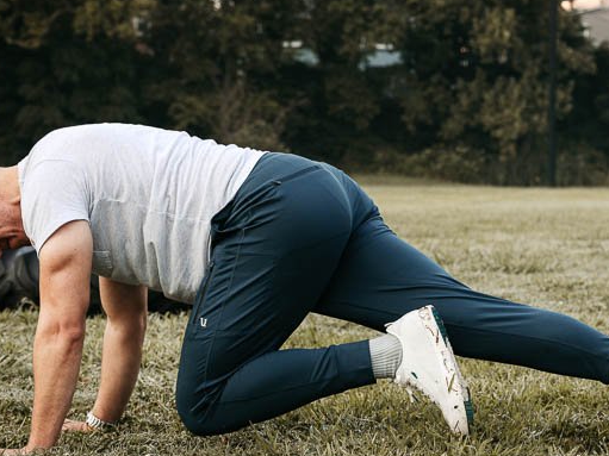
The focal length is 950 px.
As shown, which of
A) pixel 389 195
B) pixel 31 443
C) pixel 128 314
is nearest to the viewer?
pixel 31 443

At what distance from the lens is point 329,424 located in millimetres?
3246

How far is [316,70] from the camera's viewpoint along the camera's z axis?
3320 cm

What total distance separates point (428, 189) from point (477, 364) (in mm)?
20468

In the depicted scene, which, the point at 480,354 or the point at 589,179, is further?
the point at 589,179

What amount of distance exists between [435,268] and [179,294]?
0.83m

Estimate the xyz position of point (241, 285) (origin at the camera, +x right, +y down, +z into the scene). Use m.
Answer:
(-0.19, 0.17, 2.81)

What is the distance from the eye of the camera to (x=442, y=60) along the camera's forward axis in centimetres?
3272

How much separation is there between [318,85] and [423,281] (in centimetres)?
3060

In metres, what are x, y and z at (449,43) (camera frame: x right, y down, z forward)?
(5.02, -6.38, 32.68)

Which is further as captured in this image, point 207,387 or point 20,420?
point 20,420

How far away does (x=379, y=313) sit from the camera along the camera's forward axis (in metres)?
3.01

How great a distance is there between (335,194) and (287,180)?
6.2 inches

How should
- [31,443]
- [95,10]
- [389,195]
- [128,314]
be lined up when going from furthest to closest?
[95,10]
[389,195]
[128,314]
[31,443]

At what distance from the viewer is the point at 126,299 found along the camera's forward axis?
10.8 feet

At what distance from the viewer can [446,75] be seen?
3333cm

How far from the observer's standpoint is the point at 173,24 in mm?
31332

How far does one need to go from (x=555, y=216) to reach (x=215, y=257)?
38.9 ft

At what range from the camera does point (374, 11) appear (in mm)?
32086

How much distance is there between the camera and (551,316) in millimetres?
2917

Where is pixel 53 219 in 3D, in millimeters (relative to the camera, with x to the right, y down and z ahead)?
(-684, -23, 2627)

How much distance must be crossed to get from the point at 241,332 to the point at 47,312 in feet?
1.82
